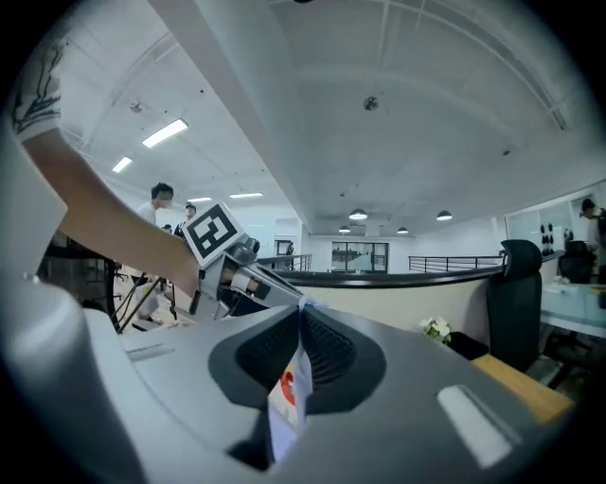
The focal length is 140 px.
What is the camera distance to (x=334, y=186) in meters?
4.63

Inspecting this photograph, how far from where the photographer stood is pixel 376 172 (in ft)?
11.95

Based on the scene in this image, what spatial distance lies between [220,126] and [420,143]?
172.82 inches

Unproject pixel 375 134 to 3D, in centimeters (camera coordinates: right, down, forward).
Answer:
(151.5, -211.7, 239.4)

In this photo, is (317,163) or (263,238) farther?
(263,238)

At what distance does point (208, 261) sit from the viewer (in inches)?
5.86

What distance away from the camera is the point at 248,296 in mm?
160

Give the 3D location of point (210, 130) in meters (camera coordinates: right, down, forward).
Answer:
(-2.029, -2.365, 2.425)

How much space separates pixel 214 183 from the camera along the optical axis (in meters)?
4.86

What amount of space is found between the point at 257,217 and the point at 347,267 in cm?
444.5

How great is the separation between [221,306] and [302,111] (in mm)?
2965

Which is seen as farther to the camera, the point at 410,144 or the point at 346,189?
the point at 346,189

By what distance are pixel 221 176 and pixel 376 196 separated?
5657 millimetres

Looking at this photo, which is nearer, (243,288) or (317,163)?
(243,288)

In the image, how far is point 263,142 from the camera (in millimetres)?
1265

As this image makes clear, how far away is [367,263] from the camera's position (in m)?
6.10

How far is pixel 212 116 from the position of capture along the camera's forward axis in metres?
2.07

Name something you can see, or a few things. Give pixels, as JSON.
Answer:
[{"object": "pinched cloth", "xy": [286, 402]}]
